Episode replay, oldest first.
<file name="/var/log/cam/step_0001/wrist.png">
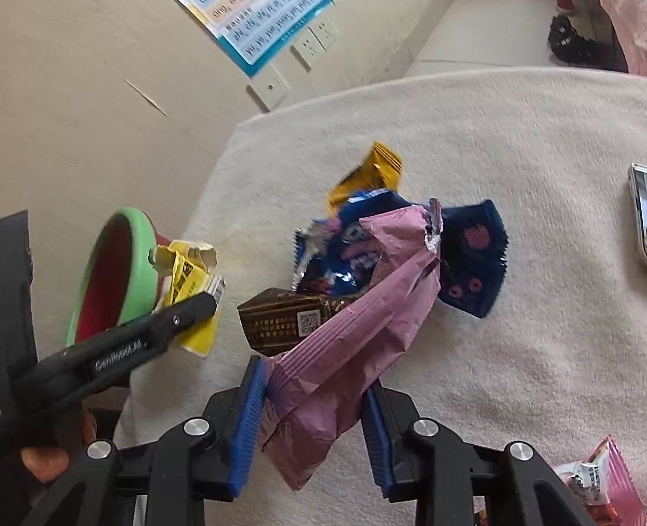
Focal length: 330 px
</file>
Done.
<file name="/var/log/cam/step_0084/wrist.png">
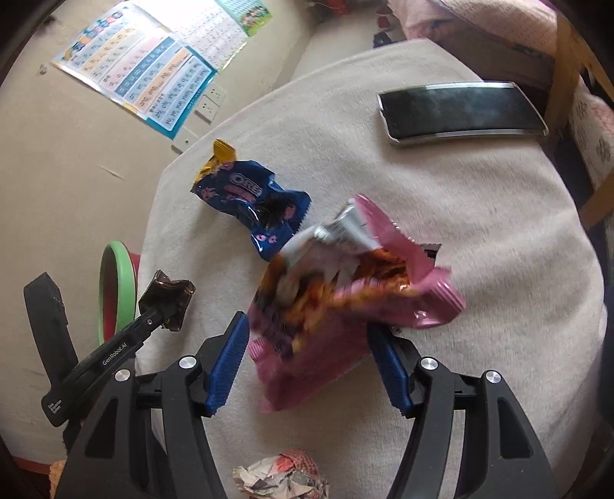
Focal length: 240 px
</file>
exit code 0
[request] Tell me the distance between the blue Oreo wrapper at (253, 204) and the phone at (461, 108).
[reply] About 0.211 meters.
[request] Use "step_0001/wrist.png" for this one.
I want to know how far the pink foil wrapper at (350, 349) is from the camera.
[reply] About 0.099 meters.
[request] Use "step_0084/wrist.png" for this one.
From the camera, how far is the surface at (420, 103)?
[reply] About 0.162 meters.
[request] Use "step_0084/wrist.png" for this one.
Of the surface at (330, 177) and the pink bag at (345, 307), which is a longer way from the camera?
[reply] The surface at (330, 177).
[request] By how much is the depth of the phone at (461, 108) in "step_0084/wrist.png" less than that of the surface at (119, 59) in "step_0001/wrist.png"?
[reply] 0.269 meters.
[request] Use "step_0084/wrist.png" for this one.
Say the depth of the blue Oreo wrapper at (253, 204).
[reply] About 0.206 meters.
